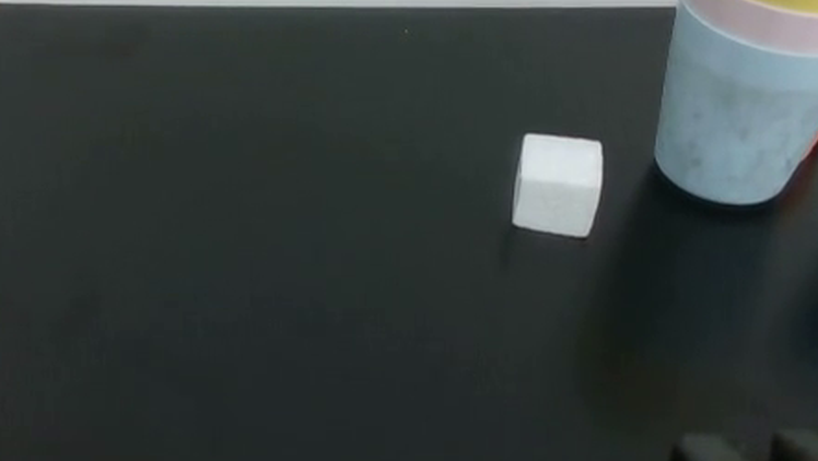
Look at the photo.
Does the white block at (560, 168) surpass 2.1 in in width? (yes/no)
no
